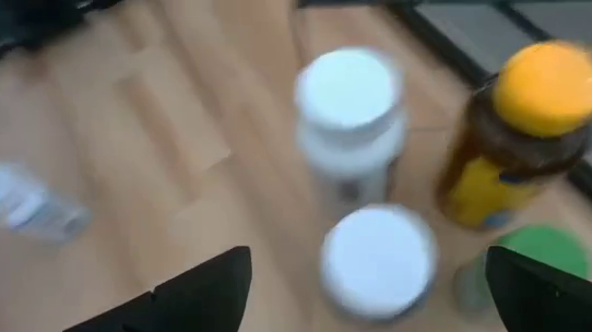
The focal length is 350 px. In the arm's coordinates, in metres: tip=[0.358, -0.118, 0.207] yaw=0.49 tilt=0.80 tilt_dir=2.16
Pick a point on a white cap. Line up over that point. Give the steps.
White cap: pixel (379, 247)
Going straight down, the gripper lands at: (375, 288)
Error right in the picture ≈ 0.003 m
Error up in the picture ≈ 0.018 m
Picture right, in the arm's axes = (cos(yaw), sin(yaw)) = (cos(0.49), sin(0.49)) = (0.882, 0.471)
Picture up, in the arm's axes = (-sin(yaw), cos(yaw)) = (-0.471, 0.882)
Move = error right × picture right + error up × picture up = 0.003 × (0.882, 0.471) + 0.018 × (-0.471, 0.882) = (-0.006, 0.017) m
Goal = tip + move = (0.358, -0.118) + (-0.006, 0.017) = (0.352, -0.101) m
Distance to move = √((-0.006)² + 0.017²) = 0.018 m
Lined up before moving (within 0.02 m)? 0.018 < 0.02, so yes
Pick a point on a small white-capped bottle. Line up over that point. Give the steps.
Small white-capped bottle: pixel (39, 214)
Going straight down, the gripper lands at: (375, 288)
Error right in the picture ≈ -0.289 m
Error up in the picture ≈ 0.084 m
Picture right, in the arm's axes = (cos(yaw), sin(yaw)) = (cos(0.49), sin(0.49)) = (0.882, 0.471)
Picture up, in the arm's axes = (-sin(yaw), cos(yaw)) = (-0.471, 0.882)
Move = error right × picture right + error up × picture up = -0.289 × (0.882, 0.471) + 0.084 × (-0.471, 0.882) = (-0.294, -0.062) m
Goal = tip + move = (0.358, -0.118) + (-0.294, -0.062) = (0.064, -0.180) m
Distance to move = √((-0.294)² + (-0.062)²) = 0.300 m
Lined up before moving (within 0.02 m)? 0.300 ≥ 0.02, so no
